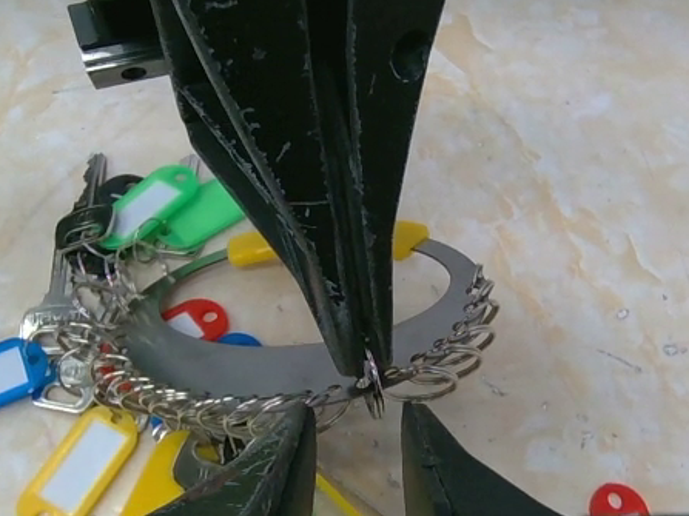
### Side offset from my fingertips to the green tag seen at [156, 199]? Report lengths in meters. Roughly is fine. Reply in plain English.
With respect to the gripper tips, the lateral displacement of the green tag seen at [156, 199] is 0.08 meters left.

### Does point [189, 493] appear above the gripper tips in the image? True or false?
False.

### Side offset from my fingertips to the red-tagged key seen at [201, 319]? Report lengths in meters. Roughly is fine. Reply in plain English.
With respect to the gripper tips, the lateral displacement of the red-tagged key seen at [201, 319] is 0.06 meters left.

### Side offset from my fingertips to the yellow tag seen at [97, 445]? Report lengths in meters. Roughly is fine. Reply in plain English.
With respect to the gripper tips, the lateral displacement of the yellow tag seen at [97, 445] is 0.09 meters left.

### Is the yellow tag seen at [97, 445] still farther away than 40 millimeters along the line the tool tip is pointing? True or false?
False

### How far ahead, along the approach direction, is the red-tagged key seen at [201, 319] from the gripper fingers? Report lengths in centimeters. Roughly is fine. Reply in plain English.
Looking down the gripper's axis, the fingertips are behind the red-tagged key seen at [201, 319] by 7 centimeters.

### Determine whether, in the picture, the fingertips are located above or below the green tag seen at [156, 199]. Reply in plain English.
The fingertips appear below the green tag seen at [156, 199] in the picture.

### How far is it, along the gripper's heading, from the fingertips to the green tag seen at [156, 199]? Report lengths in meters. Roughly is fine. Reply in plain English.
Looking down the gripper's axis, the fingertips are behind the green tag seen at [156, 199] by 0.12 meters.

